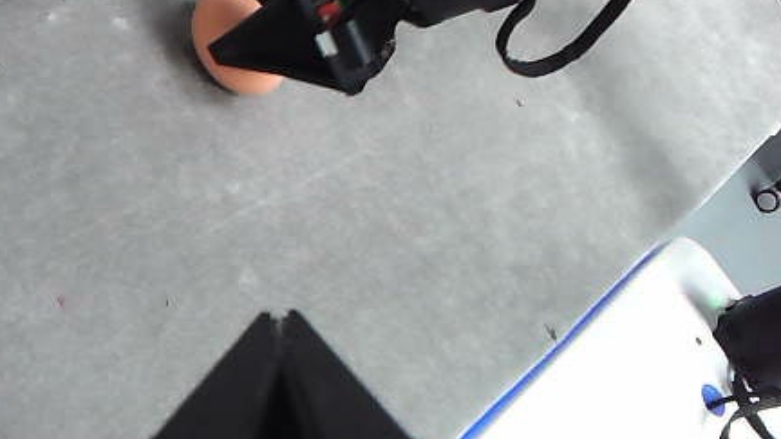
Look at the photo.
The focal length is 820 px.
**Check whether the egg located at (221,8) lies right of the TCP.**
nope

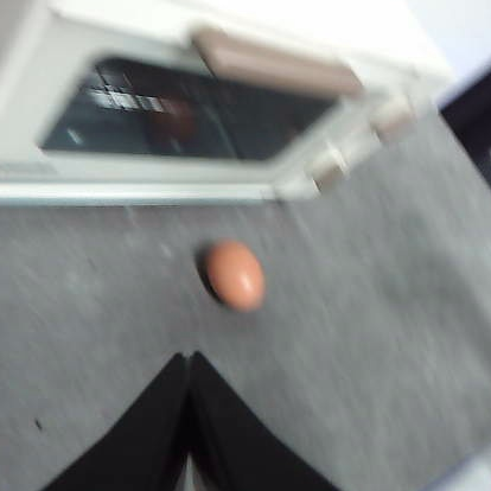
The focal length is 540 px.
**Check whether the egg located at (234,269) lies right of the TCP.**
yep

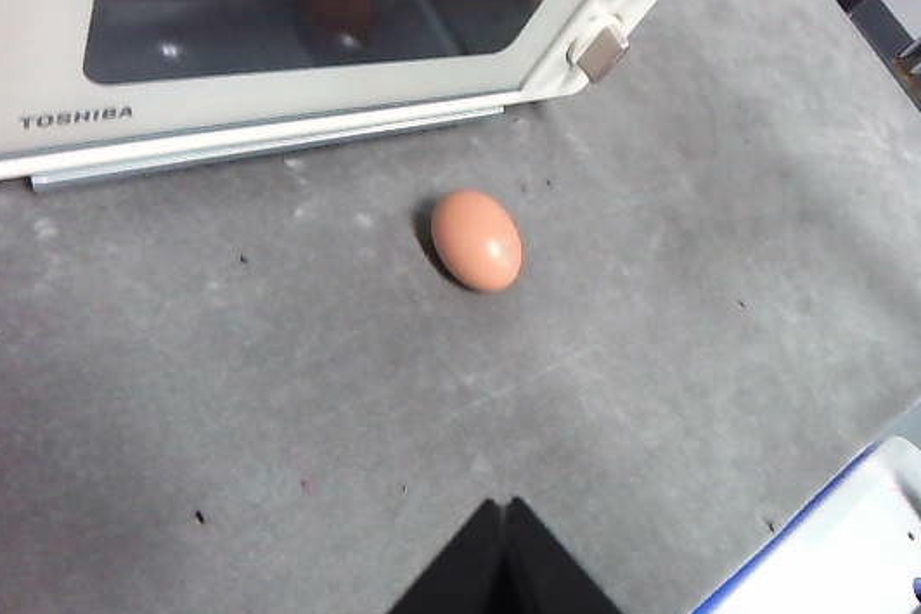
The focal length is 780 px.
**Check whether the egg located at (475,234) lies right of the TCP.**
nope

